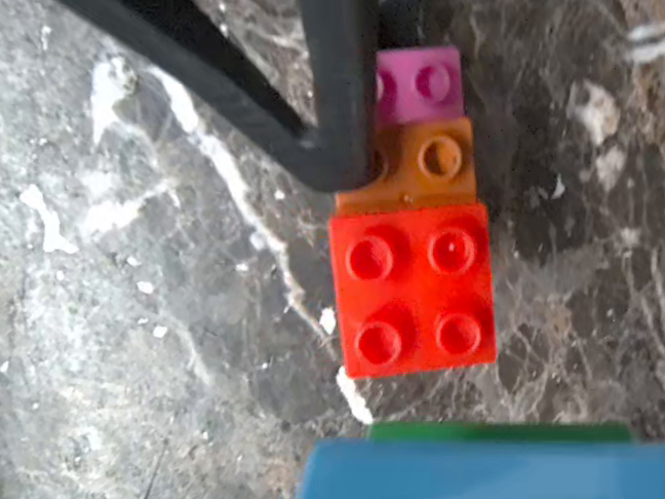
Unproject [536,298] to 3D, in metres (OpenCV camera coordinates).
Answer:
(0.060, 0.013, 0.194)

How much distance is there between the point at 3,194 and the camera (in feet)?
0.68

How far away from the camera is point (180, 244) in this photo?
203 millimetres

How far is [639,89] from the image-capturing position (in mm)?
183

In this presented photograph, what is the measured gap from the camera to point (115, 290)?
0.679 ft

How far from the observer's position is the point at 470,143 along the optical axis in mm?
154

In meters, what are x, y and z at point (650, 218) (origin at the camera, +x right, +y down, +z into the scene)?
(0.093, -0.009, 0.188)

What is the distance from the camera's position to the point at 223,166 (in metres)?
0.20

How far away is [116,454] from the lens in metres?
0.21

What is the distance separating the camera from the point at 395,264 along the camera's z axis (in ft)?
0.48

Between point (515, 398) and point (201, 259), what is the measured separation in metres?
0.10

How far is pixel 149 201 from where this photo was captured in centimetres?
20.2

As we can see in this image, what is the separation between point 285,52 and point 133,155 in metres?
0.05

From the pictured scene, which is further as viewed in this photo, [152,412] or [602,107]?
[152,412]

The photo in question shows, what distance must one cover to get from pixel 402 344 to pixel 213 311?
0.248ft

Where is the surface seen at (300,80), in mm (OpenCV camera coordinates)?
(-6, -42, 193)

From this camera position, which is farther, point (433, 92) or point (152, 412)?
point (152, 412)

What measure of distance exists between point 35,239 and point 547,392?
0.483 ft

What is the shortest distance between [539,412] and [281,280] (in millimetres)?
84

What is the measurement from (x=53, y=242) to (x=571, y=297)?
0.470 feet
